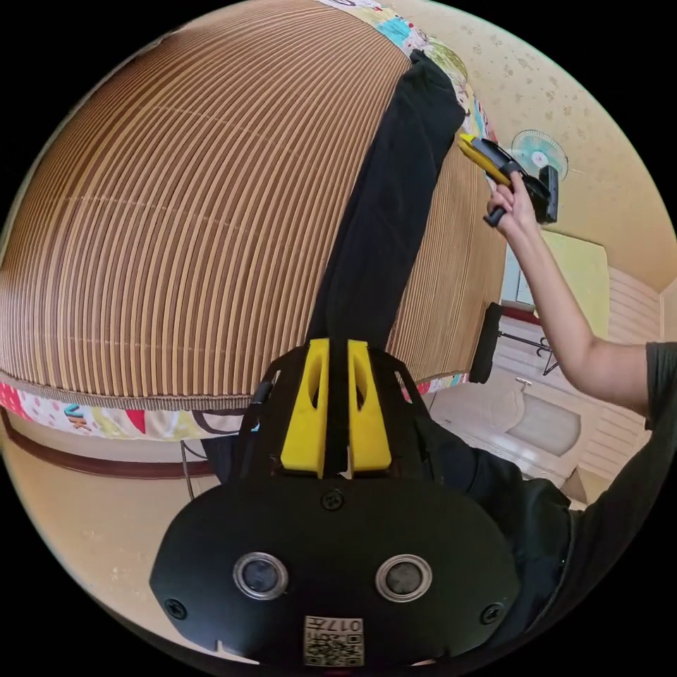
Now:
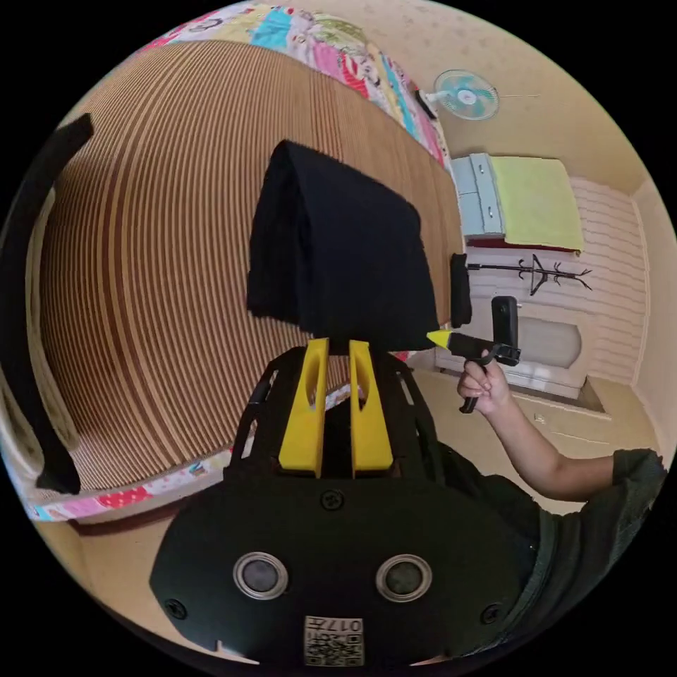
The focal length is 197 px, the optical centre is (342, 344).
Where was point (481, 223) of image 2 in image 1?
[515, 291]
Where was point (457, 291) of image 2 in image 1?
[483, 349]
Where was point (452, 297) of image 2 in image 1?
[476, 354]
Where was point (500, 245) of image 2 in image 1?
[527, 319]
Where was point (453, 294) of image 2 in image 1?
[478, 350]
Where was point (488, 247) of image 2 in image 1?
[515, 319]
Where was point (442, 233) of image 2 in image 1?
[485, 285]
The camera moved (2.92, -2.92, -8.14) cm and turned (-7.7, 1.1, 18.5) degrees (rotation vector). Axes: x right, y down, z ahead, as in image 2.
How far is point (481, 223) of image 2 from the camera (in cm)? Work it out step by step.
Match in image 1: (515, 291)
Lens distortion: too large to triangulate
Estimated depth ≈ 154.0 cm
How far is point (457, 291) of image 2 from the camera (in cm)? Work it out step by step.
Match in image 1: (483, 349)
Lens distortion: too large to triangulate
Estimated depth ≈ 85.7 cm
